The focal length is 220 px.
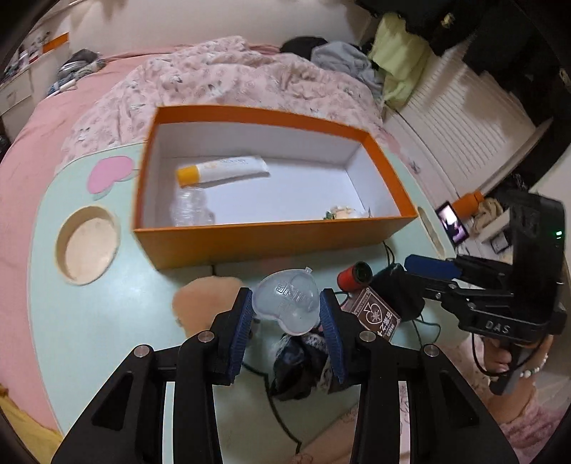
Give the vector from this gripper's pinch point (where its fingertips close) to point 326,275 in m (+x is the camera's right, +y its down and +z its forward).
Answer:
(0.041, 0.000, 0.077)

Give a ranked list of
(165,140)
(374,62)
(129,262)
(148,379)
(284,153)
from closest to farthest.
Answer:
(148,379) < (129,262) < (165,140) < (284,153) < (374,62)

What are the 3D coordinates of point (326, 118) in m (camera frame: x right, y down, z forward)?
(0.153, -0.443, 0.707)

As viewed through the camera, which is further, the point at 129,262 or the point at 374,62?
the point at 374,62

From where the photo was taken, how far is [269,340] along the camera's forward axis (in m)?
0.164

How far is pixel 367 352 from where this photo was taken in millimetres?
72

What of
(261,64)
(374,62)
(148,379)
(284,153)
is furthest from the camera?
(374,62)

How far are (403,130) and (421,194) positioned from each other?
0.723 meters

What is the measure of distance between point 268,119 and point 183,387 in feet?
0.737

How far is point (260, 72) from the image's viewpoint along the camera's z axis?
0.478 m

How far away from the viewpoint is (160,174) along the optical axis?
0.623 ft

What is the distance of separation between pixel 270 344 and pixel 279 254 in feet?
0.257

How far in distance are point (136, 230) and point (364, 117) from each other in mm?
820

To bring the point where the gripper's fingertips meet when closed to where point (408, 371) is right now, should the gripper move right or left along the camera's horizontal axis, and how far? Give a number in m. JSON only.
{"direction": "right", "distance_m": 0.048}

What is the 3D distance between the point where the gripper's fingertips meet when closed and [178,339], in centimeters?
9.1

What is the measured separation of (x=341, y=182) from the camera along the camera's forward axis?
0.906 feet

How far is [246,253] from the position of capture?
0.567 feet

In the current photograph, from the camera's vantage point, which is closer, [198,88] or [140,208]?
[140,208]

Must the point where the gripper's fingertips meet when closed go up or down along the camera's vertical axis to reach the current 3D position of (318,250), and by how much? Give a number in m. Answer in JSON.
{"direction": "up", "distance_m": 0.025}

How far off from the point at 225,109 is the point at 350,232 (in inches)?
6.32

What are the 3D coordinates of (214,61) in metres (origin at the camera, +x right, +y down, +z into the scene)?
(-0.277, -0.703, 0.625)

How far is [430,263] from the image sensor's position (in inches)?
7.00

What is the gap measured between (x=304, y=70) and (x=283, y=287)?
3.278ft

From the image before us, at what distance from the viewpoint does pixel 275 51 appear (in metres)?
0.903

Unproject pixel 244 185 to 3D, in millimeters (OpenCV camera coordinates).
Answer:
(-40, -55, 220)

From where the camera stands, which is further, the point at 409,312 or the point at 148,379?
the point at 409,312

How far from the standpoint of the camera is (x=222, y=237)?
133mm
